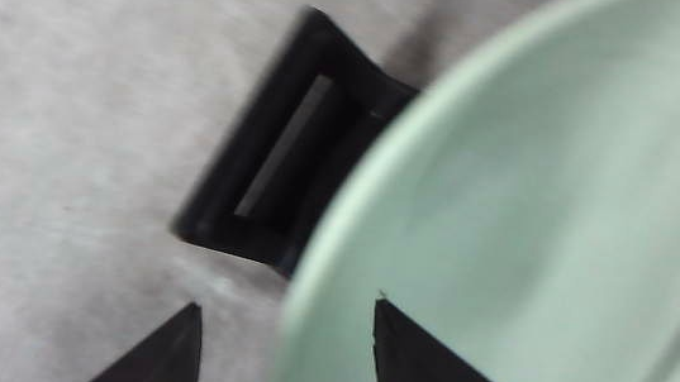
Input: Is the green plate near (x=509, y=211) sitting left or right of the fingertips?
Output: Right
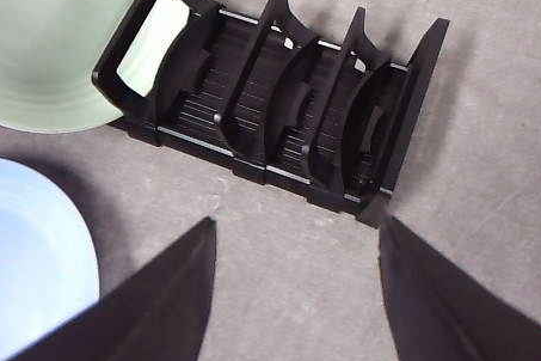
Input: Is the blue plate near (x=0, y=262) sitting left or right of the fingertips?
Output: Left
